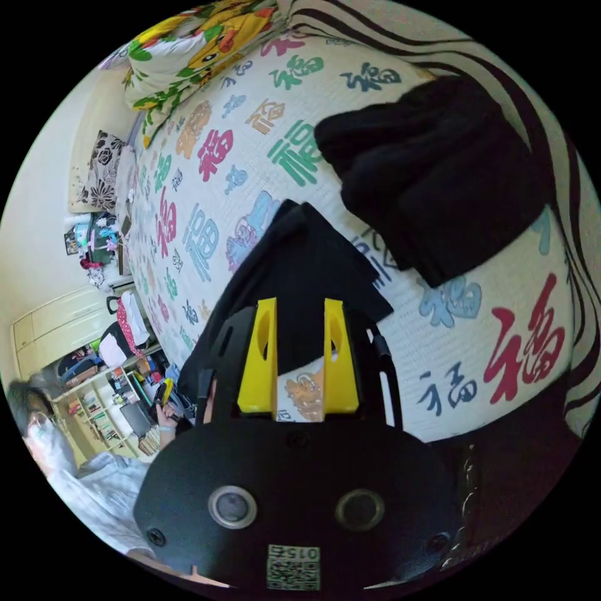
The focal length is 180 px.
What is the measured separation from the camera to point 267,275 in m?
0.262

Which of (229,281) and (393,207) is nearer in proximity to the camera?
(393,207)

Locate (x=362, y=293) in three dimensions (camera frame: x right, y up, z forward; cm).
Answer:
(7.3, 1.2, 20.7)

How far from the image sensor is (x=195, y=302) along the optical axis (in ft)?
1.358

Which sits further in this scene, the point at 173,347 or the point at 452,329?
the point at 173,347

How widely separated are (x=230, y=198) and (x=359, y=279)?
25.7 cm

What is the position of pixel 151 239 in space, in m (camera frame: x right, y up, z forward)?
(-0.593, 0.249, 0.507)

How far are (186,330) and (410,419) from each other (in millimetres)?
651

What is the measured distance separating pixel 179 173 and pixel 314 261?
0.463m

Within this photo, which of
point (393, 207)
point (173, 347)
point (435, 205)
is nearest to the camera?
point (435, 205)

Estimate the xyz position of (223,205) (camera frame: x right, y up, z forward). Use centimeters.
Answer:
(-14.6, 17.9, 27.4)

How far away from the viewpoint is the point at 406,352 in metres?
0.201

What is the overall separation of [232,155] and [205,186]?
3.66 inches

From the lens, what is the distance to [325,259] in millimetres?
215

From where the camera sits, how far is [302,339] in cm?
26.2

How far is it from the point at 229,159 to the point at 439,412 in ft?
1.838

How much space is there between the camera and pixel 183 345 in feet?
1.915

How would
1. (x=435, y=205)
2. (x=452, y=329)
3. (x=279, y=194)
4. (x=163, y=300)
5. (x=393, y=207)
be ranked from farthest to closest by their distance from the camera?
(x=163, y=300) > (x=279, y=194) > (x=452, y=329) > (x=393, y=207) > (x=435, y=205)

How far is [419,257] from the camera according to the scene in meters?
0.141

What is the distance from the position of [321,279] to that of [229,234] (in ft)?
0.621

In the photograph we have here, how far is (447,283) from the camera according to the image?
0.158 metres

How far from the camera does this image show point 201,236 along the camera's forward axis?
32.7 centimetres

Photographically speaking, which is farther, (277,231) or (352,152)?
(277,231)
